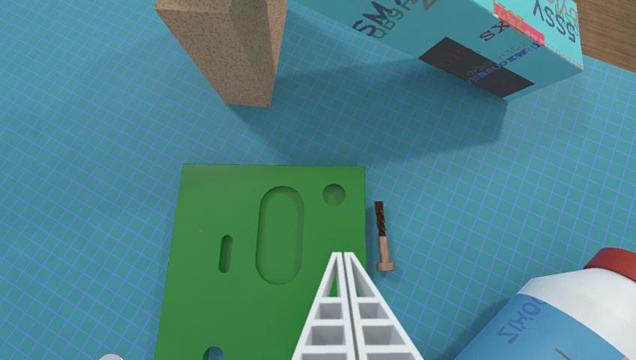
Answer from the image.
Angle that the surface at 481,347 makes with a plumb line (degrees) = 3°
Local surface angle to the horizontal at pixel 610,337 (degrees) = 25°
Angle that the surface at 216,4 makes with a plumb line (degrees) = 90°
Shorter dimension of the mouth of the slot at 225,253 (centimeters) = 0.7 centimetres
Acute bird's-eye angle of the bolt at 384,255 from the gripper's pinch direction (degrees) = 87°
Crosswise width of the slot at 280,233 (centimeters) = 2.8 centimetres
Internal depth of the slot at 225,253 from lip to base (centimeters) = 0.5 centimetres
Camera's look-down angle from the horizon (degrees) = 77°
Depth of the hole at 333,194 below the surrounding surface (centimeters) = 0.5 centimetres
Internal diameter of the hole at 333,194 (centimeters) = 1.4 centimetres
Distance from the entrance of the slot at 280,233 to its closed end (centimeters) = 0.4 centimetres
